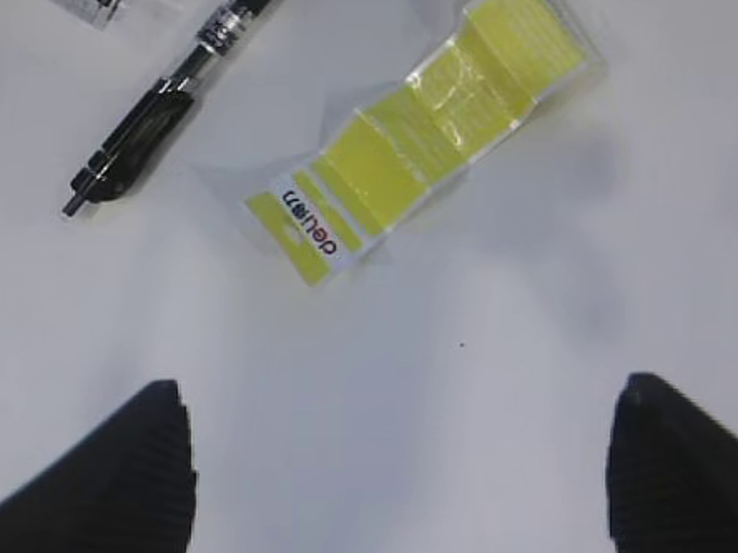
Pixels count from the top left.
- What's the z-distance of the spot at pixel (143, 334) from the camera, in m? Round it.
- Close to 0.29 metres.
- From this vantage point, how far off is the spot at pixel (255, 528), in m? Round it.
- Around 0.29 metres.
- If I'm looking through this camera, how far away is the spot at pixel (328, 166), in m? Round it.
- Roughly 0.28 metres.
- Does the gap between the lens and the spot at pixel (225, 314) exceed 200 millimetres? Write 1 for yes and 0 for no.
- 1
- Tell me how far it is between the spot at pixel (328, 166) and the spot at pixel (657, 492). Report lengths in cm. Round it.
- Around 20 centimetres, point to point.
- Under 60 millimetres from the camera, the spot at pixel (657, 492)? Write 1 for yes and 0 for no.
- 0
